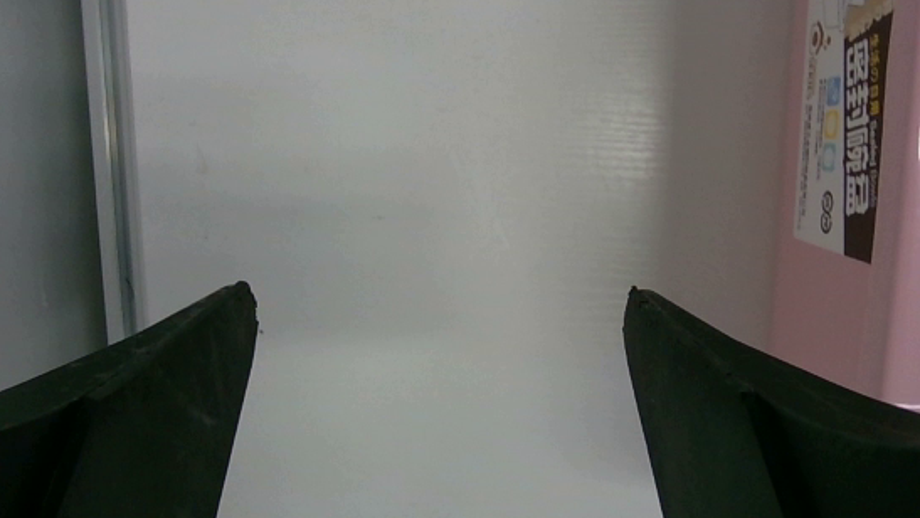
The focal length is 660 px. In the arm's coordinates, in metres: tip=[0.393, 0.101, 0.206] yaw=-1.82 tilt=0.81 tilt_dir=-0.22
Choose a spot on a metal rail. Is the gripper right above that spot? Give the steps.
Metal rail: pixel (105, 69)
Spot straight below the gripper: (472, 233)
Gap right in the image: about -0.193 m
Gap up in the image: about 0.088 m
Image right, in the arm's axes = (cos(yaw), sin(yaw)) = (cos(-1.82), sin(-1.82)) = (-0.247, -0.969)
Image up, in the arm's axes = (-sin(yaw), cos(yaw)) = (0.969, -0.247)
Move = gap right * image right + gap up * image up = -0.193 * (-0.247, -0.969) + 0.088 * (0.969, -0.247) = (0.133, 0.165) m
Target = tip + move = (0.393, 0.101) + (0.133, 0.165) = (0.526, 0.266) m
Length of the move = sqrt(0.133^2 + 0.165^2) = 0.212 m
Lined up (within 0.02 m)? 0.212 >= 0.02, so no
